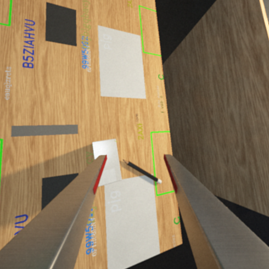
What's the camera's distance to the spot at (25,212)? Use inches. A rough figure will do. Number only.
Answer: 9
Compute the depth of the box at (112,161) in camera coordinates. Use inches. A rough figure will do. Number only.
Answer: 8
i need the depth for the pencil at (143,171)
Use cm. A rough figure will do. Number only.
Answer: 29
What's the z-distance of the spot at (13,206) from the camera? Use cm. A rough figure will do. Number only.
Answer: 23
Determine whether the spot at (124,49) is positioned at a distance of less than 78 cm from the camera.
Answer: yes
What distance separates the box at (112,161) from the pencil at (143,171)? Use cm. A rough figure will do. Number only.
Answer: 12
